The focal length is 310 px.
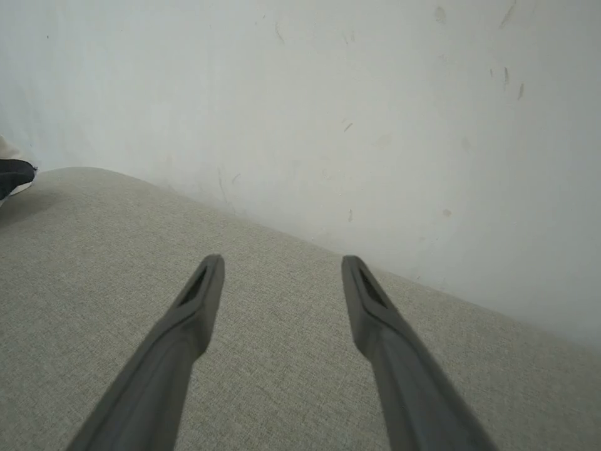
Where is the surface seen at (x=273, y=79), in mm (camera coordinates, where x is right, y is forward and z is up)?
(-40, 443, 210)

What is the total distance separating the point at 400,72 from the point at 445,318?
0.27 metres

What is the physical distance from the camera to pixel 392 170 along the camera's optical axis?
414mm

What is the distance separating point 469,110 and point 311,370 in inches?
12.36

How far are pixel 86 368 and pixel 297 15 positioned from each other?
0.43 meters

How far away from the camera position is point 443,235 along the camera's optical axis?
0.42 meters

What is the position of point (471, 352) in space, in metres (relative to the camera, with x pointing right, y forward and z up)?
(0.137, 0.257, -0.103)

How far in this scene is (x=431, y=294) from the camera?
32.2 cm

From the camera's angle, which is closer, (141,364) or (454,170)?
(141,364)

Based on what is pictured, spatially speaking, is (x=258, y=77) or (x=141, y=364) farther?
(x=258, y=77)

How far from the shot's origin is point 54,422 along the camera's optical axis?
6.46 inches

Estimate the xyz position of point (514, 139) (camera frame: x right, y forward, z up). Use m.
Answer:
(0.225, 0.336, 0.091)

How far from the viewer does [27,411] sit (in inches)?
6.57

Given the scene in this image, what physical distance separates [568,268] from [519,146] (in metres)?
0.15

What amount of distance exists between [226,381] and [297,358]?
0.05 meters

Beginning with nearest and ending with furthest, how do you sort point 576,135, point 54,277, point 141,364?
point 141,364, point 54,277, point 576,135

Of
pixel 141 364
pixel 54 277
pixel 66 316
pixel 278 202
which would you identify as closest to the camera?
pixel 141 364

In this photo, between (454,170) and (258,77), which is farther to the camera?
(258,77)

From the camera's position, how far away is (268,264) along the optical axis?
0.32 meters

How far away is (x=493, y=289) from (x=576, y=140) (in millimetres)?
197

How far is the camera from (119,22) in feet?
1.77

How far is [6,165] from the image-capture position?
14.08 inches

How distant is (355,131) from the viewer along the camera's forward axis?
1.367ft
